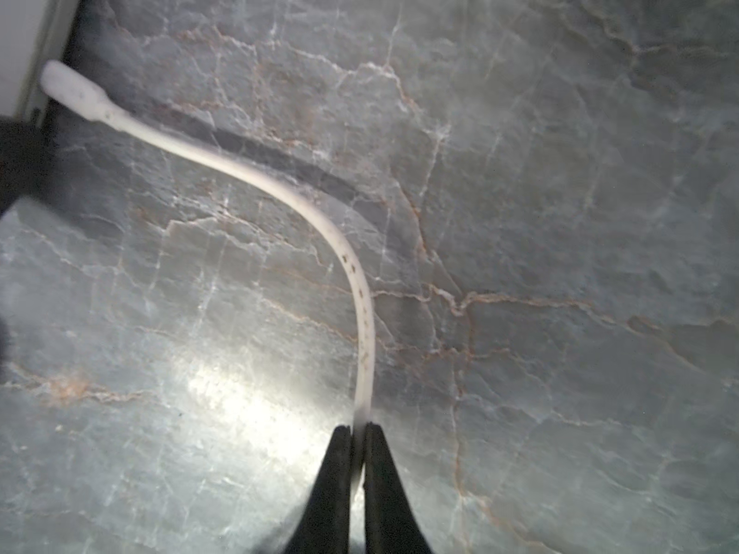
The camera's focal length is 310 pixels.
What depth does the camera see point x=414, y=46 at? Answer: 3.8 in
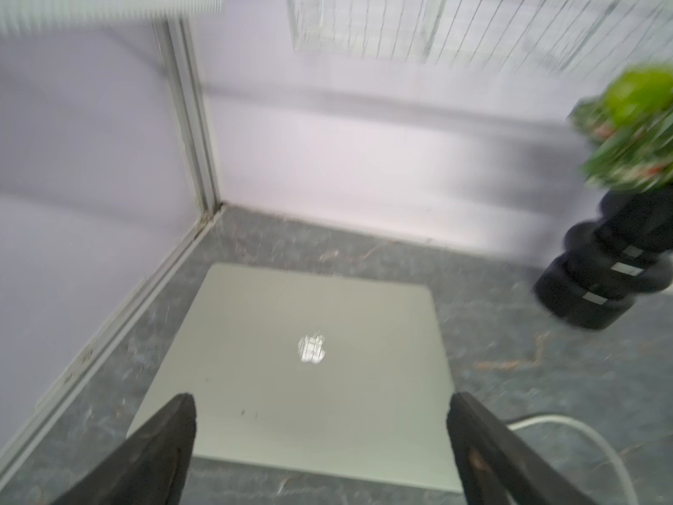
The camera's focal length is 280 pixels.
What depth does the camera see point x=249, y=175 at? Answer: 19.9 in
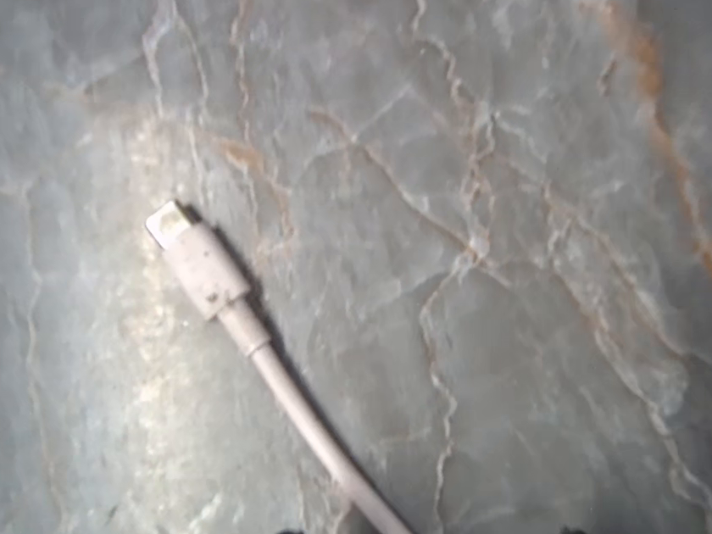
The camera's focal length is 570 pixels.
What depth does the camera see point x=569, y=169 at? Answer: 4.5 in
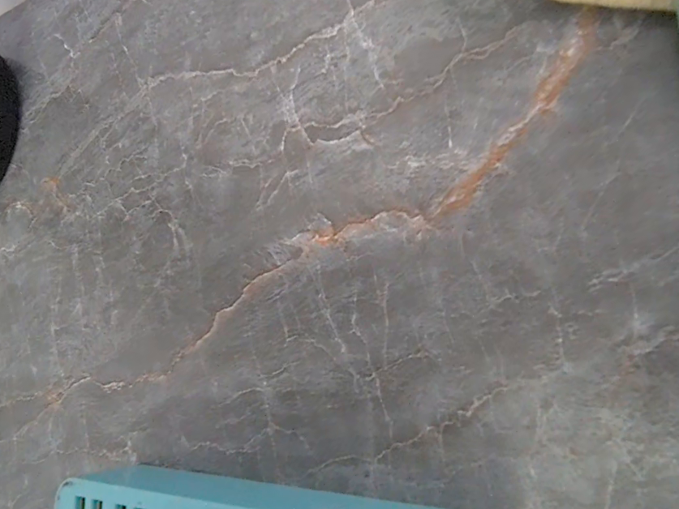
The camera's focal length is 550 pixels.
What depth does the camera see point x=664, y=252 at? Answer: 5.4 in
